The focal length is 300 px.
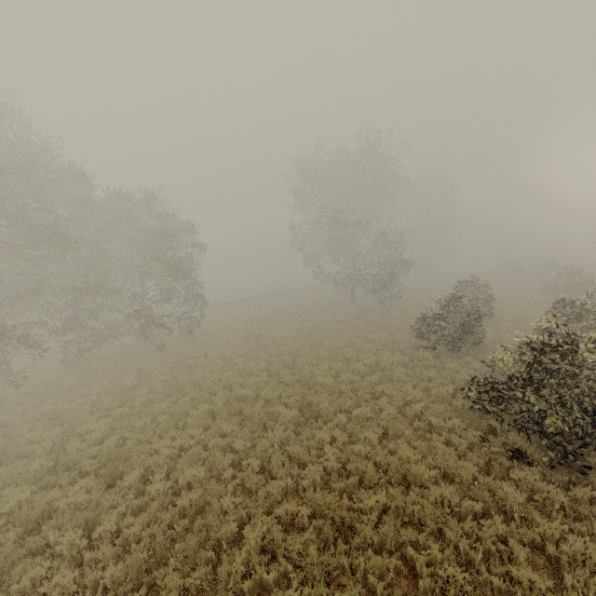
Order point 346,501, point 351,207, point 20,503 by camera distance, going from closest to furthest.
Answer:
point 346,501
point 20,503
point 351,207

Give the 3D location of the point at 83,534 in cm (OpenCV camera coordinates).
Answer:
(-511, 562, 709)

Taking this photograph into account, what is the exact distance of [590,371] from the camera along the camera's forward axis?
695 cm

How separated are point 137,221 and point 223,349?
11.2 metres

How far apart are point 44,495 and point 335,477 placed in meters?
8.03

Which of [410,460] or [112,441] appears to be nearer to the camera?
[410,460]

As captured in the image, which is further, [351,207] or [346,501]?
[351,207]

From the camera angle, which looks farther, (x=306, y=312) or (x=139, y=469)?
(x=306, y=312)

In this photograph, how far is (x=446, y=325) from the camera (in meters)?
15.8

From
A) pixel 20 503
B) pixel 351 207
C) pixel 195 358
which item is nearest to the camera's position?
pixel 20 503

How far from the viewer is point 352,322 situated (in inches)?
1000

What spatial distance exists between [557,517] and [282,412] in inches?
307

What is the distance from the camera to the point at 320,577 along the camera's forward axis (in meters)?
5.27

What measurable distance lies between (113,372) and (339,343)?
14.6 metres

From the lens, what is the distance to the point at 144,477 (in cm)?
911

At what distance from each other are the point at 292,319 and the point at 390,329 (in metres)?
10.2

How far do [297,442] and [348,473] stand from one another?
6.07 feet

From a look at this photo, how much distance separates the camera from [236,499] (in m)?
7.36

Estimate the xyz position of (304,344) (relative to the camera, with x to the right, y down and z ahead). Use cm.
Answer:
(50, 329, 2128)

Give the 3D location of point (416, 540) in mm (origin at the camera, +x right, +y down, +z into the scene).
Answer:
(2486, 5078, 6238)

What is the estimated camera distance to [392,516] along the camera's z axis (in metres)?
6.54

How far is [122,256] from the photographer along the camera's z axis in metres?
24.1

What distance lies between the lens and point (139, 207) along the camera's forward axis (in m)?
21.3
